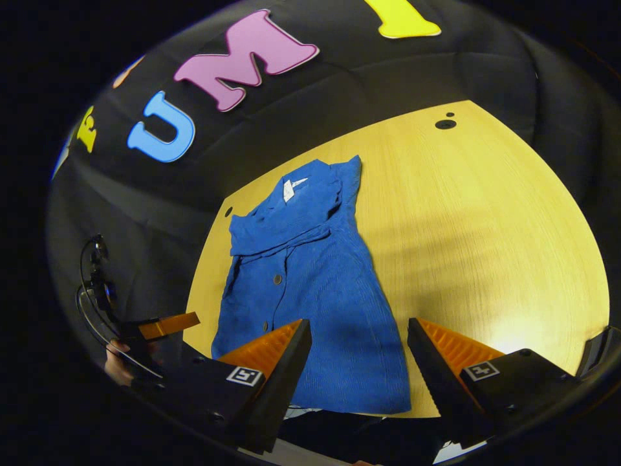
Depth reading at the point at (374, 273)? (Unit: centimeters) Answer in a sentence. Answer: It's 27.0cm away.
Depth reading at the point at (515, 241)? (Unit: centimeters) Answer in a sentence. Answer: It's 16.9cm away.
Depth reading at the point at (233, 301)? (Unit: centimeters) Answer in a sentence. Answer: It's 47.2cm away.
